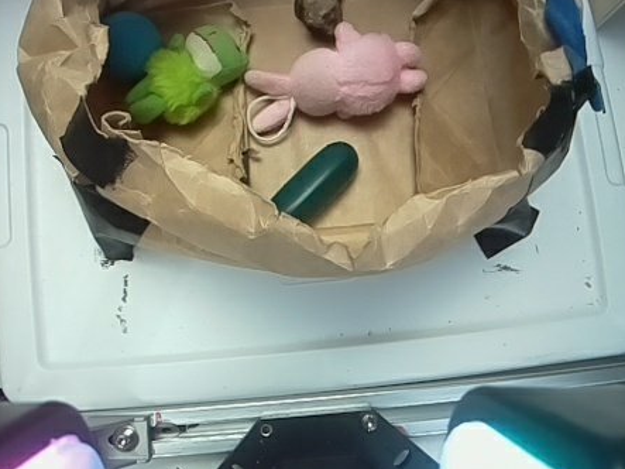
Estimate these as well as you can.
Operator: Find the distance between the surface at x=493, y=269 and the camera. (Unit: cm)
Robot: 29.8 centimetres
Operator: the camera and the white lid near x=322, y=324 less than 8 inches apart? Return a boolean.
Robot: False
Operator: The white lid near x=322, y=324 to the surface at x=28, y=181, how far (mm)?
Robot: 213 millimetres
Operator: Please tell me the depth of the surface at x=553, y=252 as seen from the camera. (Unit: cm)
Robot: 30.2 centimetres
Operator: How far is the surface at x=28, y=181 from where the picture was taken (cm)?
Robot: 28.7 centimetres
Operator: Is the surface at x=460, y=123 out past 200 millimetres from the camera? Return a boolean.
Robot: True
